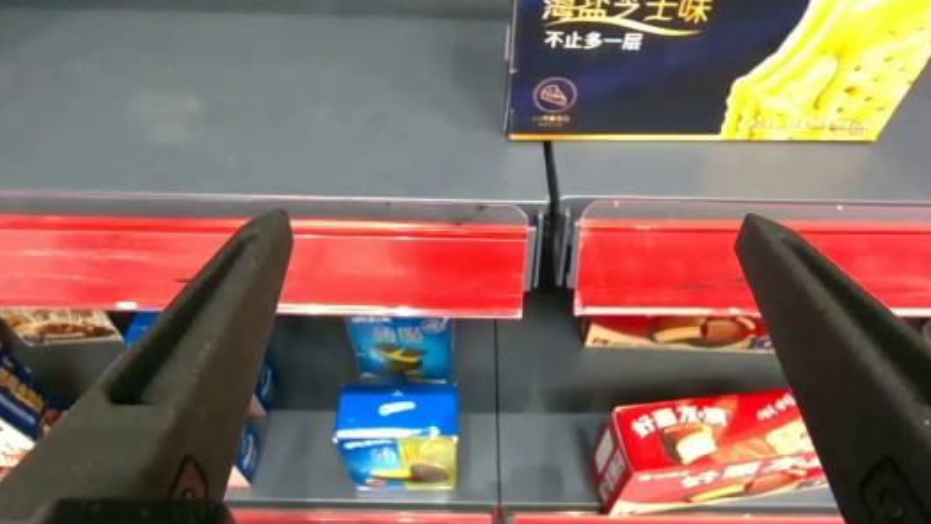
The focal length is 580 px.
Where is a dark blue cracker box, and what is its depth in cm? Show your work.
Location: (395, 428)
Edges: (334, 436), (457, 436)
Size in the image = 457 − 334 = 123 px
Real size ≈ 9.5 cm
Depth = focal length × real size ÷ size in the image = 580 × 9.5 ÷ 123 = 44.8 cm
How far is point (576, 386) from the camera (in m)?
0.608
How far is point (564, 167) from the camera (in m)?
0.237
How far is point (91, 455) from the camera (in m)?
0.068
